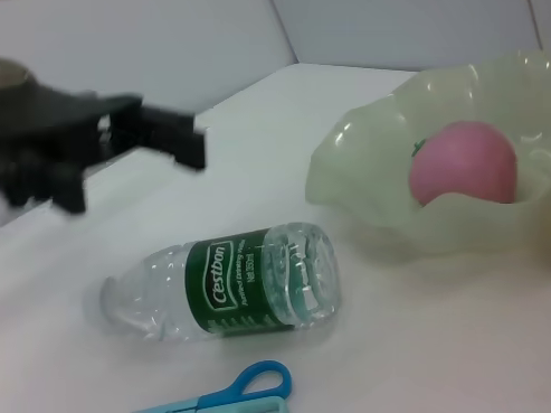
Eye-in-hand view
With pixel x increasing to the right, is the image centre's x minus the fruit plate seen at column 518, row 93's x-coordinate negative or positive? Answer: Negative.
Would the fruit plate seen at column 518, row 93 have to move leftward in the picture to reach its centre? Answer: Yes.
